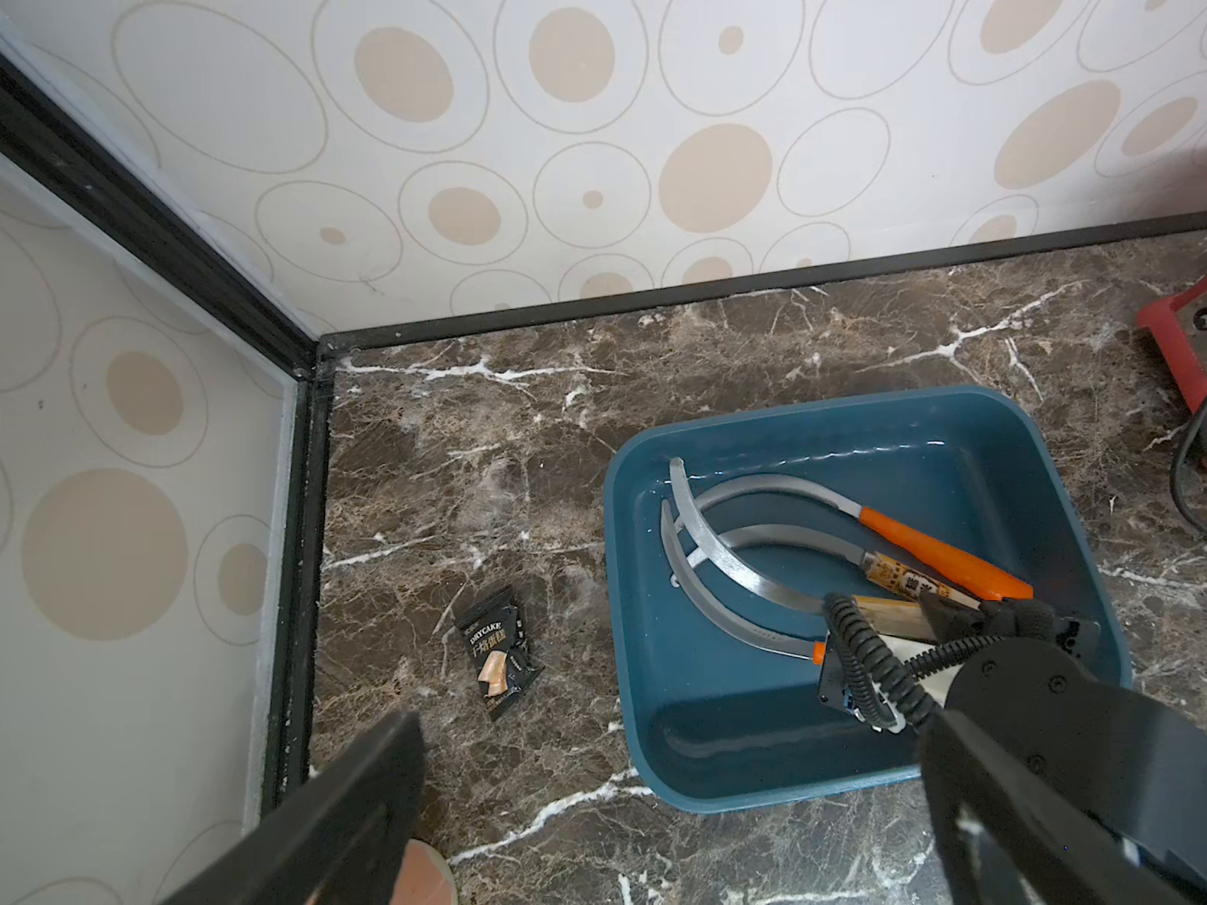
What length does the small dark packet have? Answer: 7.4 centimetres
